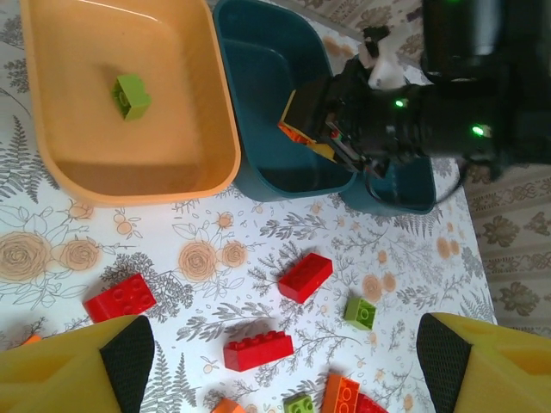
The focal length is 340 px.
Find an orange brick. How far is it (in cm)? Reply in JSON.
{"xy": [341, 391], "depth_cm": 37.8}
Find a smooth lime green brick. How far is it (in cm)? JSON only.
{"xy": [133, 101], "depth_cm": 31.0}
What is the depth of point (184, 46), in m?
0.379
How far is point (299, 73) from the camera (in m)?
0.476
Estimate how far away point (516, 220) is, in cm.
68.5
